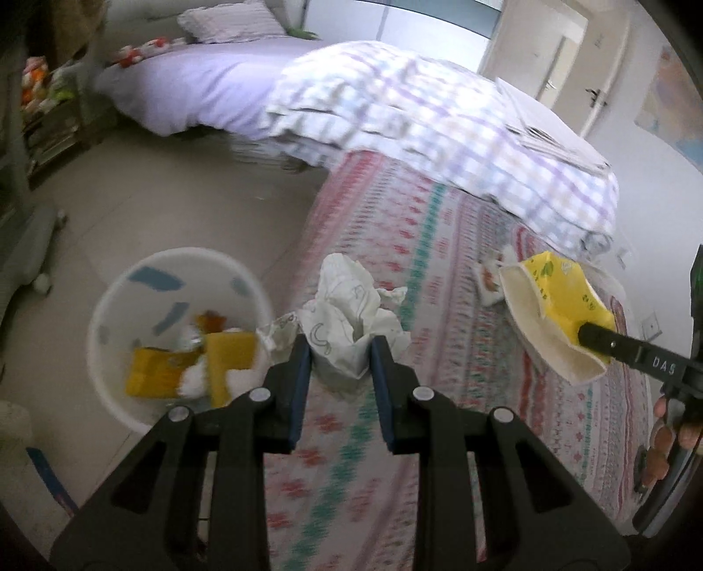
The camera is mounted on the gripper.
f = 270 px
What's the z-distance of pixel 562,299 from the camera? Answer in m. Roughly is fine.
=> 0.17 m
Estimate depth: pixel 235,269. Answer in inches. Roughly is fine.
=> 9 in
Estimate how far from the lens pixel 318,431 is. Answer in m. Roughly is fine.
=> 0.17 m
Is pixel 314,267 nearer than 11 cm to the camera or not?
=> No
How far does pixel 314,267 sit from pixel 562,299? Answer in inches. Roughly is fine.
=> 9 in
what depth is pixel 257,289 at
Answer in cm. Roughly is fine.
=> 23 cm
